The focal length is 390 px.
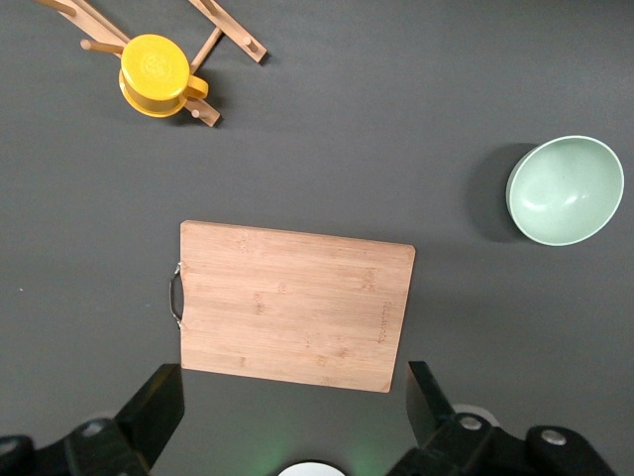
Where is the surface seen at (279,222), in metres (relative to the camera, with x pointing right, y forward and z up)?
(-0.056, 0.541, 0.027)

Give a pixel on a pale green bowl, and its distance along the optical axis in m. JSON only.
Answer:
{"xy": [566, 190], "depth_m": 0.502}

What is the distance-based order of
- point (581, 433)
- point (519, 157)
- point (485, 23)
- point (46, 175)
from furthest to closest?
point (581, 433)
point (46, 175)
point (519, 157)
point (485, 23)

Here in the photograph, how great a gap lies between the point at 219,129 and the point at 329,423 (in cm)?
48.8

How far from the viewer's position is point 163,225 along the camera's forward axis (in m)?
0.549

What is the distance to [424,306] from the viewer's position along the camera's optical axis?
1.860 feet

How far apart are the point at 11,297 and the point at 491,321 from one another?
73.6 cm

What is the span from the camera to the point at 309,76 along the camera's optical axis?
488mm

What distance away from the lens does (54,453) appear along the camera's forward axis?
0.337 ft

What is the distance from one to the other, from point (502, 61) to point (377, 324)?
384 mm

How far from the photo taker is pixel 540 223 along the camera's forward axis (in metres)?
0.503

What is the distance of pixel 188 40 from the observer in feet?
1.574

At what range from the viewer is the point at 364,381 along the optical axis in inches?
23.37

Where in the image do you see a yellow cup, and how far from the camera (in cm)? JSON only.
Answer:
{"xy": [156, 75], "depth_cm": 39.2}

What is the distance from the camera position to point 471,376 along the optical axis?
0.595 metres

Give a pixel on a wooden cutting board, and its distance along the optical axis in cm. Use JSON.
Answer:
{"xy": [292, 303], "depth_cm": 56.1}

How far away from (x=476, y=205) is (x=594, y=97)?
192 millimetres

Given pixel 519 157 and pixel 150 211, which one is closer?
pixel 519 157

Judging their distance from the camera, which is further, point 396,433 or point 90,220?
point 396,433

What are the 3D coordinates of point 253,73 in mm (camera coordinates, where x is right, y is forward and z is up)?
(-86, 489, 215)
